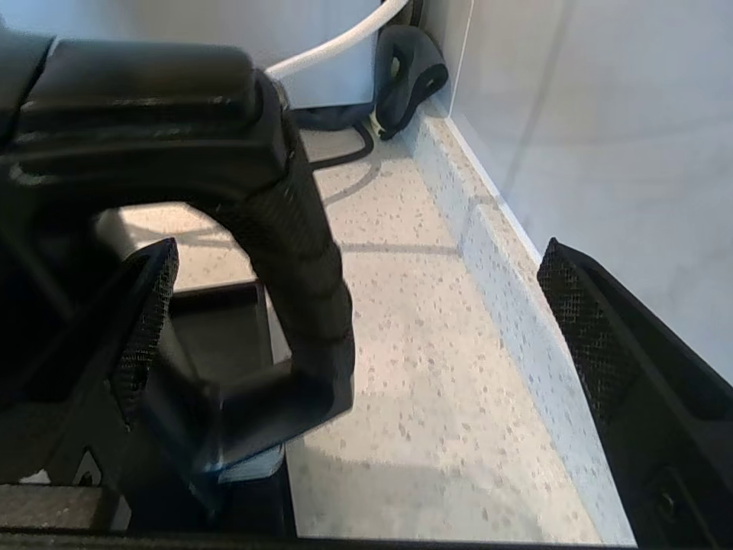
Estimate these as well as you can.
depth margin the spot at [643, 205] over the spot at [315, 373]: 3.3 centimeters
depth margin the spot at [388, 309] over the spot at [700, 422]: 22.5 centimeters
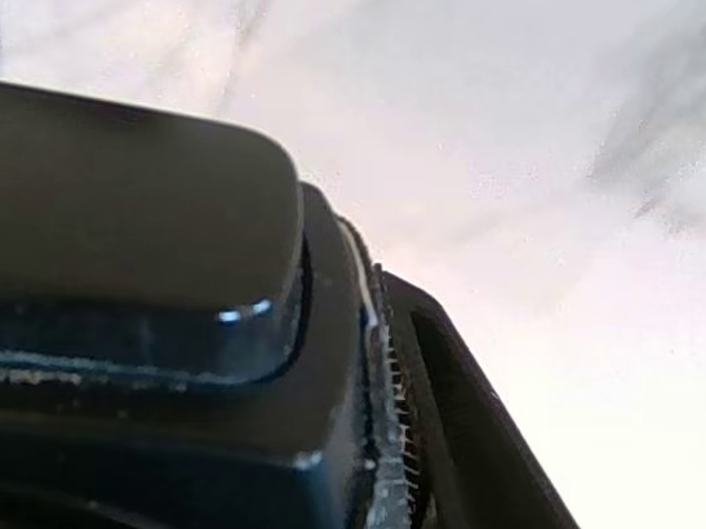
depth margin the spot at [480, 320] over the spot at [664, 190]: 5.3 centimeters
